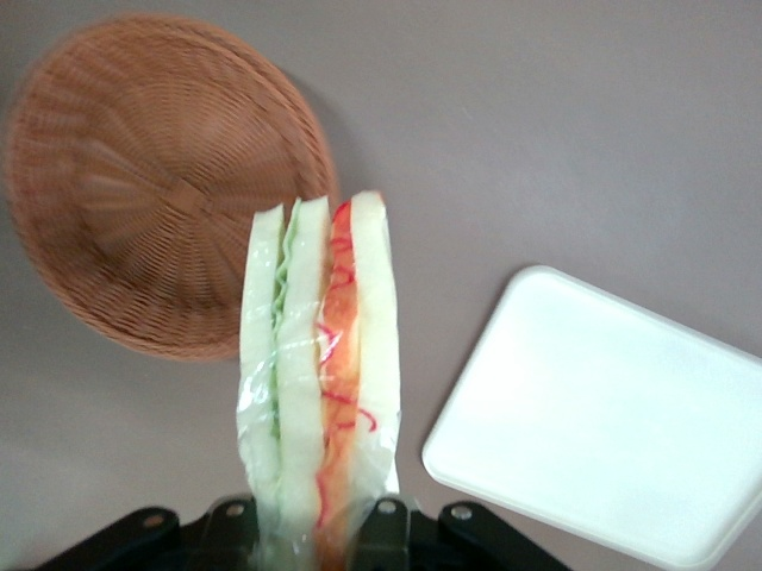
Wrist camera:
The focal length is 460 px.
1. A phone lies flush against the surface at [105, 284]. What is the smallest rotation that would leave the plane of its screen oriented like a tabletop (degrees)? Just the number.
55
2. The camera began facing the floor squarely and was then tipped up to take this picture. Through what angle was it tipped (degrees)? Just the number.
15
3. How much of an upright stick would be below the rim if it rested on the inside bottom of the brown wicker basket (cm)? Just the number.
4.5
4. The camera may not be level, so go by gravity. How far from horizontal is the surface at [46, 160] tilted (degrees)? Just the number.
58
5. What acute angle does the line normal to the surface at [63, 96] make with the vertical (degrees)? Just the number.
58
